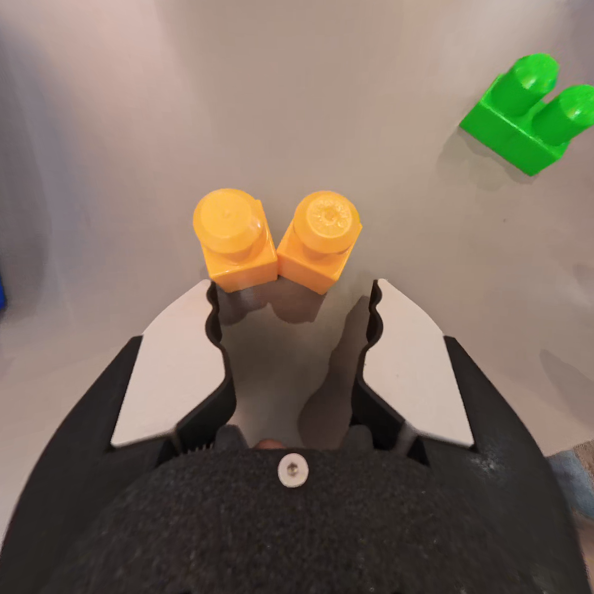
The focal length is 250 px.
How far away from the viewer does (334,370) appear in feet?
0.473

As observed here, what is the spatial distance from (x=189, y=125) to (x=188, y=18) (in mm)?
86

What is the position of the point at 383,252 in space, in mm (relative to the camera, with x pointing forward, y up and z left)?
(159, 28, -55)

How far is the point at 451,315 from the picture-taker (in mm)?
155

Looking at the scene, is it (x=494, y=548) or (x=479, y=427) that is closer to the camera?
(x=494, y=548)

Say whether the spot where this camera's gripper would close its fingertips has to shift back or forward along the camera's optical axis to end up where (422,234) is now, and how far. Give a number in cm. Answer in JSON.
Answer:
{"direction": "forward", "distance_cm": 2.0}

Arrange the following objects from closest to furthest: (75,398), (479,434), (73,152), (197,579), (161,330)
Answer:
(197,579), (479,434), (161,330), (75,398), (73,152)

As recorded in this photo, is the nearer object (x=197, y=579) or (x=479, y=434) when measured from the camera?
(x=197, y=579)

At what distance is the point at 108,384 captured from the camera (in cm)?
7.0

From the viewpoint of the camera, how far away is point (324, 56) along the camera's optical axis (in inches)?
7.08

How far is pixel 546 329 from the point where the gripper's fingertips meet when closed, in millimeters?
164

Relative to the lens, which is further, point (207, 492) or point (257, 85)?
point (257, 85)

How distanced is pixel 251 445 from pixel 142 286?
0.353 feet

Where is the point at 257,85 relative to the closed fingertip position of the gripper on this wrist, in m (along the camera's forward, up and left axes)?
(0.028, 0.136, 0.026)

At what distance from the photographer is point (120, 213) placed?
149mm

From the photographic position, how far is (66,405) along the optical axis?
0.130m

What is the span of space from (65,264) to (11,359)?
2.21 inches

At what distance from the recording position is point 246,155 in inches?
6.39

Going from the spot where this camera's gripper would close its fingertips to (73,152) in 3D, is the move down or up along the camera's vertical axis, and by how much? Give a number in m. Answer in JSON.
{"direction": "up", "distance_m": 0.079}

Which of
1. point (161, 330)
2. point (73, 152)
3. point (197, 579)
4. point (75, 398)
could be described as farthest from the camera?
point (73, 152)

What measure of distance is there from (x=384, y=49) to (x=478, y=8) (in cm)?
9.4

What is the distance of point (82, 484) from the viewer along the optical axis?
5.0 centimetres

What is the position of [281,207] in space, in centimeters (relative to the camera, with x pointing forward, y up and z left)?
(15.8, 5.7, 1.0)

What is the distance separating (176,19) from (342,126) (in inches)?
5.46

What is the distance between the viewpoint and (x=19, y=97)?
0.155 meters

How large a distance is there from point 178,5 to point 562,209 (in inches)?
12.09

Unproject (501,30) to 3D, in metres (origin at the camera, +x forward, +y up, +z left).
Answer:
(0.198, 0.212, -0.162)
